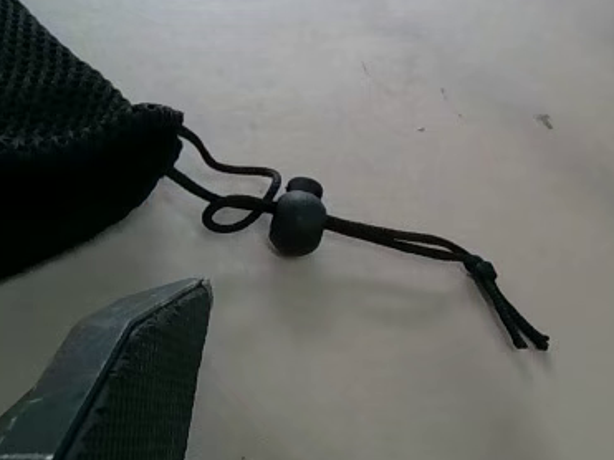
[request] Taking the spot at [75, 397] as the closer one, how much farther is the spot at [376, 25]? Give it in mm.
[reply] ~183 mm
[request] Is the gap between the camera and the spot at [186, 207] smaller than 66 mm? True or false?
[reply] false
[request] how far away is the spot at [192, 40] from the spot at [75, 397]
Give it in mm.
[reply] ~171 mm
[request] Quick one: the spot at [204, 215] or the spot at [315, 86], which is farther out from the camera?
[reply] the spot at [315, 86]
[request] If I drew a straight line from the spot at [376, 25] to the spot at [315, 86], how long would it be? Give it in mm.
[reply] ~54 mm
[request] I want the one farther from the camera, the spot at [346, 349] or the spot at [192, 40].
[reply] the spot at [192, 40]
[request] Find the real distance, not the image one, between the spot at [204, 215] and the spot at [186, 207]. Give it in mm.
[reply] ~6 mm
